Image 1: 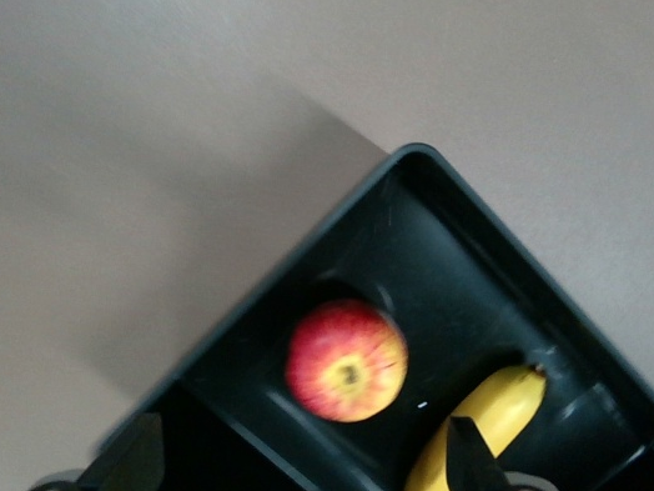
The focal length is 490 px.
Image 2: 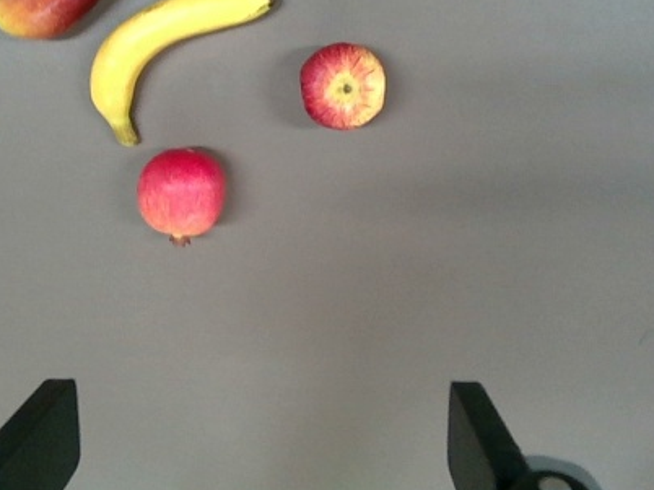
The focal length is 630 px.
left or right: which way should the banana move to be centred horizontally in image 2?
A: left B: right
B
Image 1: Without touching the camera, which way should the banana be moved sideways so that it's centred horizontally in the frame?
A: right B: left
B
